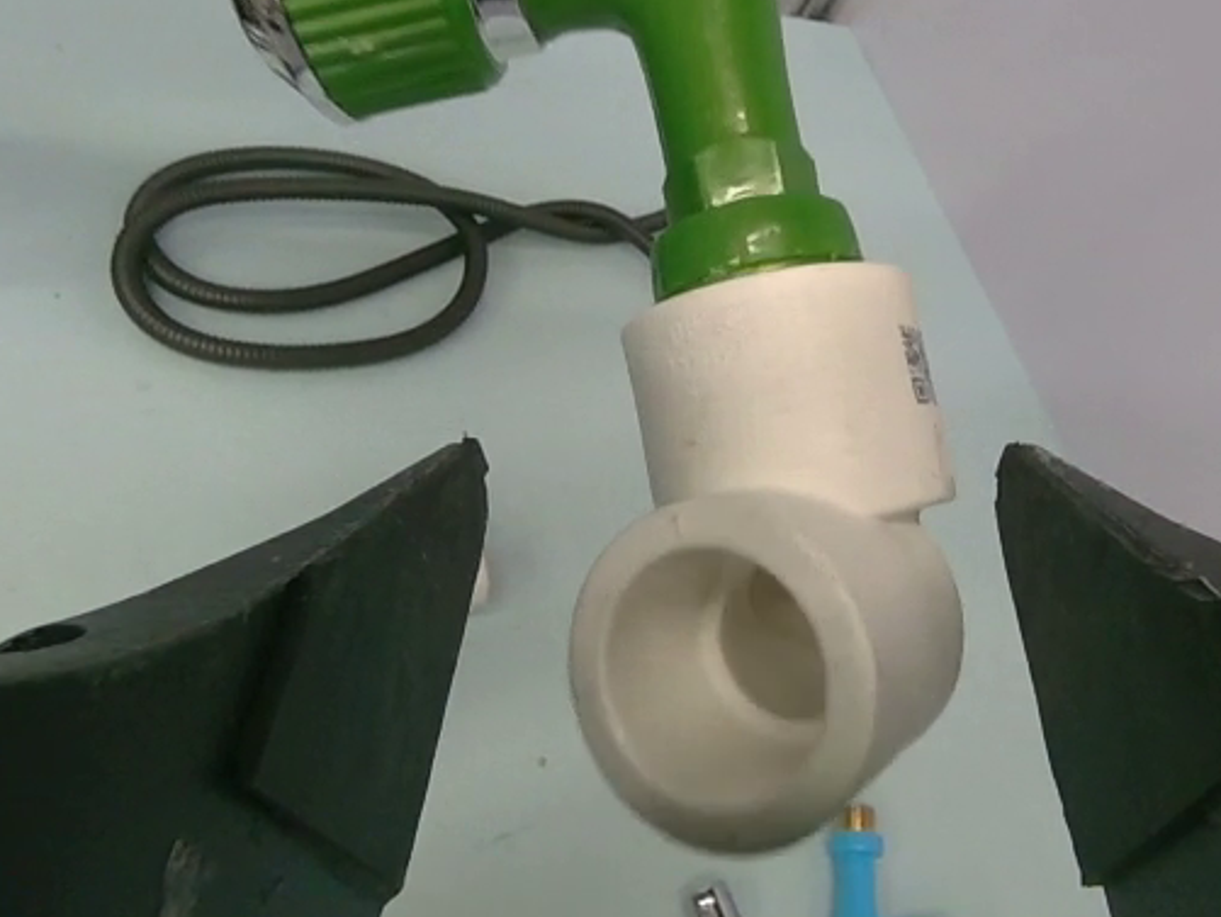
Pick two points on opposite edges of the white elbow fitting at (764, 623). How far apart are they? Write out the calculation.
Actual size ≈ 6.2 cm
Edges: (741, 277), (779, 845)
Apparent size = √((779 − 741)² + (845 − 277)²) = 569 px
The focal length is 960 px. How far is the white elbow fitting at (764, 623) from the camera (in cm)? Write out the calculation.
Depth = focal length × actual size / apparent size = 960 × 6.2 / 569 = 10.5 cm
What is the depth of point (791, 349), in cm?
11.1
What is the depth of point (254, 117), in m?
0.566
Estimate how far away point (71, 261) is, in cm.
47.4
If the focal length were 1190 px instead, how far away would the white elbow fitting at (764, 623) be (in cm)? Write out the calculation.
Depth = focal length × actual size / apparent size = 1190 × 6.2 / 569 = 13.0 cm
